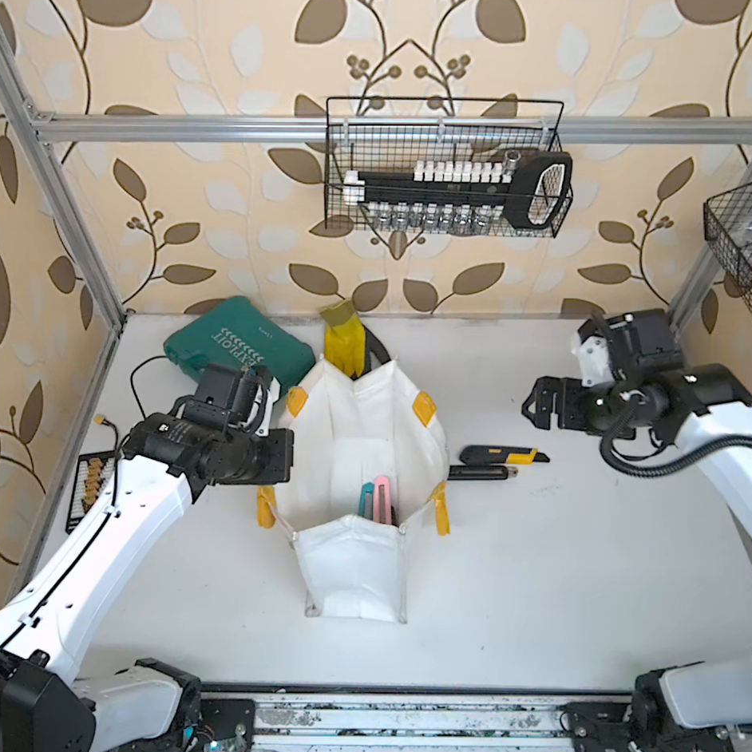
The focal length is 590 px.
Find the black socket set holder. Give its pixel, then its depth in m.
(467, 195), 0.860 m
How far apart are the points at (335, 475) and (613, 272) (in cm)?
68.7
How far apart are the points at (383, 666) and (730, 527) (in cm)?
59.2
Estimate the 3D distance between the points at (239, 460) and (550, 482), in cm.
58.6
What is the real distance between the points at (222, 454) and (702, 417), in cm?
44.9
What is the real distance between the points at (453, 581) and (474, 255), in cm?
60.6
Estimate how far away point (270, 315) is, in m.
1.242
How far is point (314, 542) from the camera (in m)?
0.714
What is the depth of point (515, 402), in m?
1.090
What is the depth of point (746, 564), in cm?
90.1
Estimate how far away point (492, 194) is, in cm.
86.0
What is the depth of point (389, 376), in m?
0.858
